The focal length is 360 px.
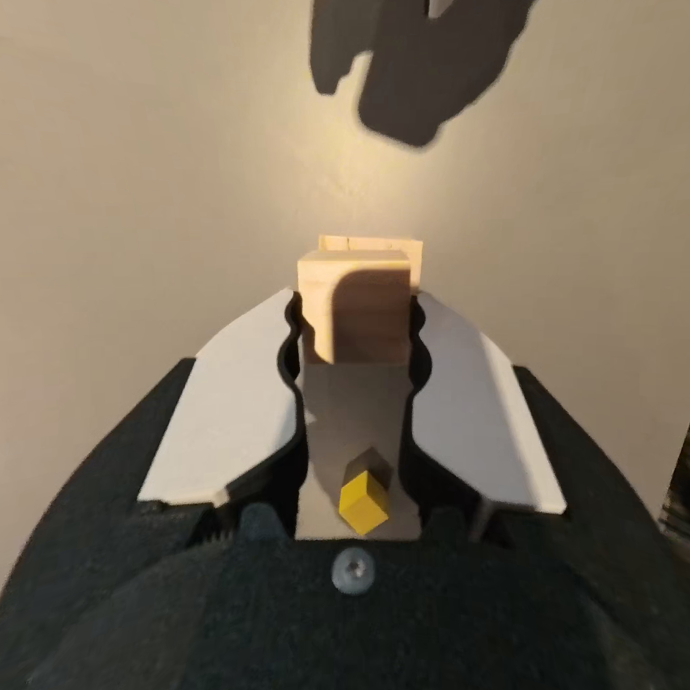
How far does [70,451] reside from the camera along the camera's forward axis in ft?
0.927

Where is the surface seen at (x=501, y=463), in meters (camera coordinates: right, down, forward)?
(0.030, 0.022, 0.069)

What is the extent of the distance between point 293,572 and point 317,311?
87mm

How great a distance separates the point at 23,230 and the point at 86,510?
0.843 feet

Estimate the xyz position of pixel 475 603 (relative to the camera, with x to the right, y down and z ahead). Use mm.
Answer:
(17, 33, 48)

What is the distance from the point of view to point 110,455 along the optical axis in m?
0.071

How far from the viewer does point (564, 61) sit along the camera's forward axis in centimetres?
18.0

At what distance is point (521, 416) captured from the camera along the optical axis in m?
0.078

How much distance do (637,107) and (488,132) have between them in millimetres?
80

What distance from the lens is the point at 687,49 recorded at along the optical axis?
0.567 feet

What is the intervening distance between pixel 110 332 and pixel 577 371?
313 millimetres

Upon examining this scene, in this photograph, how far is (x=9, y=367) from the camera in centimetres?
26.5

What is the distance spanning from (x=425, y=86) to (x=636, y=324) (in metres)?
0.192

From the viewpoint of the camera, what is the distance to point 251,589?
50mm

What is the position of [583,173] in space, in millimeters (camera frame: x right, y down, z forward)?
(137, -99, 195)

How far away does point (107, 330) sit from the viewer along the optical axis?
9.84 inches

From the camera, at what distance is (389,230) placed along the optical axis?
214mm

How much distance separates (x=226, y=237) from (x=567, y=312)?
218 mm
